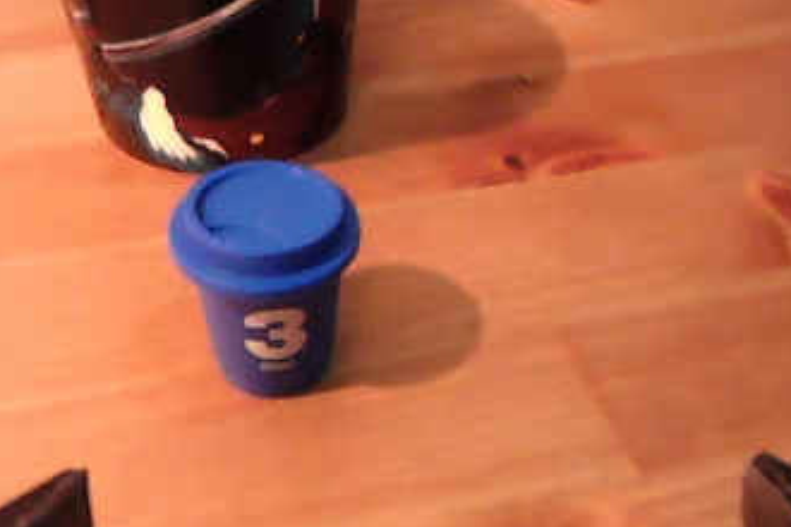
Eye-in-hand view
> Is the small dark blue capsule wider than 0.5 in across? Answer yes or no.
Yes
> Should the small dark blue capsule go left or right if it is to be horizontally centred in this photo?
Right
